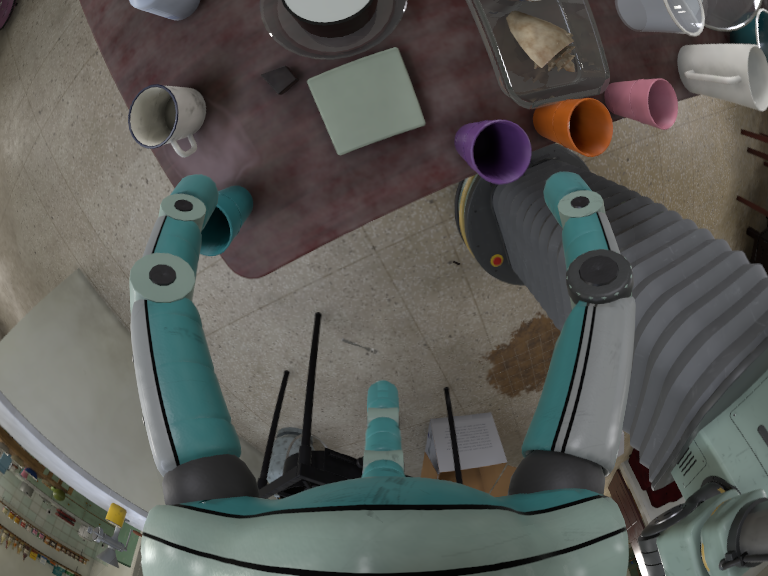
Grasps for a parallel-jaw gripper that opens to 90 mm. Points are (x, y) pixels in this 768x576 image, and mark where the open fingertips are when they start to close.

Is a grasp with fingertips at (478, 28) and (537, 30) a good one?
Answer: No

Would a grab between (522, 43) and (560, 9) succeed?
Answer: No

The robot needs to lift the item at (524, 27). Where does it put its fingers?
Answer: [[521, 60], [561, 25]]

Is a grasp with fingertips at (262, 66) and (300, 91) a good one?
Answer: Yes

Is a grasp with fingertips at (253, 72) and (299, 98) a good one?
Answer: Yes

